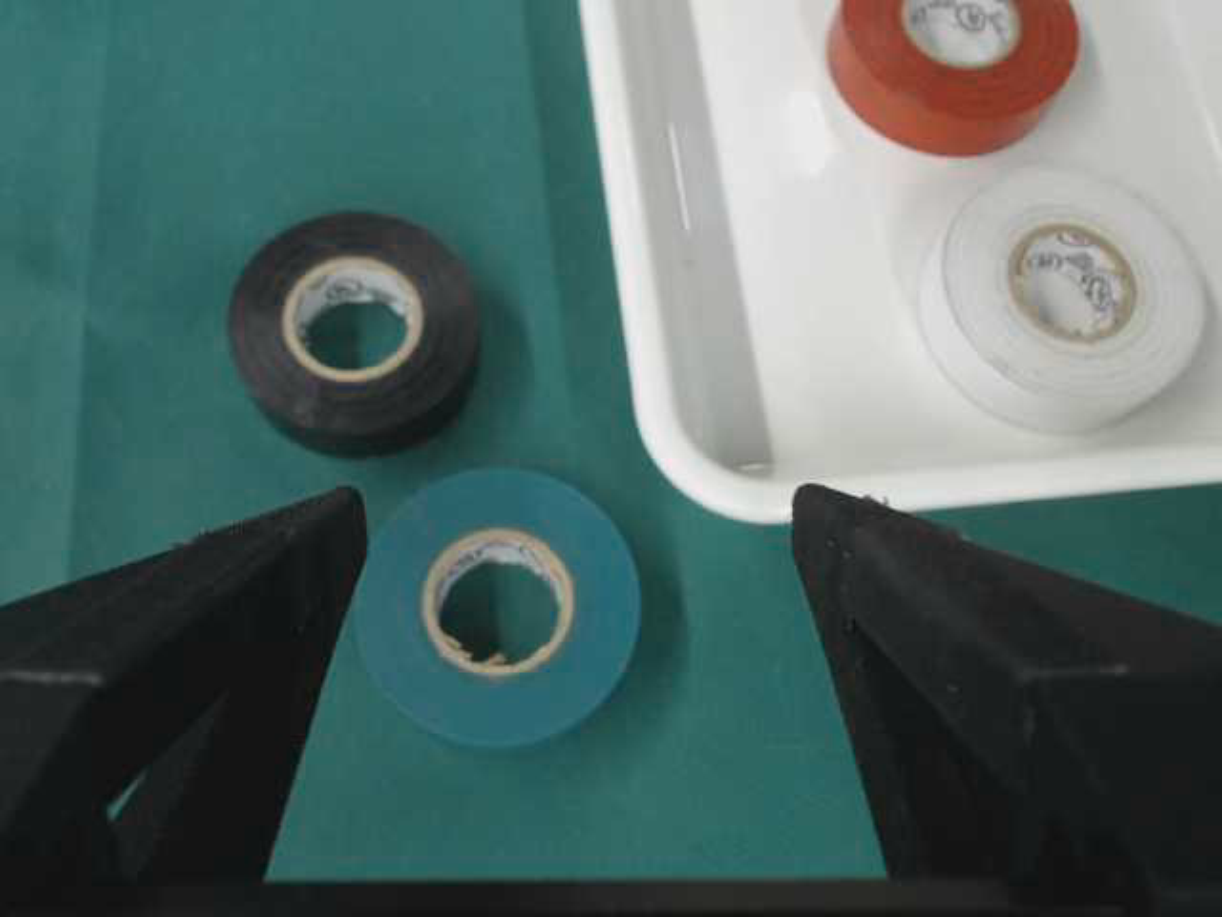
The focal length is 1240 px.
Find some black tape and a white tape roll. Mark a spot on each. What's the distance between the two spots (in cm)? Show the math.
Black tape: at (388, 411), depth ≈ 31.9 cm
White tape roll: at (1062, 297), depth ≈ 35.5 cm
Difference across the image ≈ 19.0 cm
Depth difference = 35.5 - 31.9 = 3.6 cm
Straight-line distance = √(difference across the image² + depth difference²) = √(19.0² + 3.6²) = 19.3 cm
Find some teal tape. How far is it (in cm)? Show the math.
Position in the image: (489, 711)
Edge pixels: (497, 470), (497, 746)
Span in the image = 746 - 470 = 276 px
Real span ≈ 6.9 cm
Depth = focal length · real span / span in the image = 1240 · 6.9 / 276 = 31.0 cm
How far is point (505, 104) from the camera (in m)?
0.375
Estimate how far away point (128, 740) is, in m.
0.093
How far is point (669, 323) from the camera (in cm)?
31.8
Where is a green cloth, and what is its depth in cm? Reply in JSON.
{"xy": [180, 128], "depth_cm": 36.4}
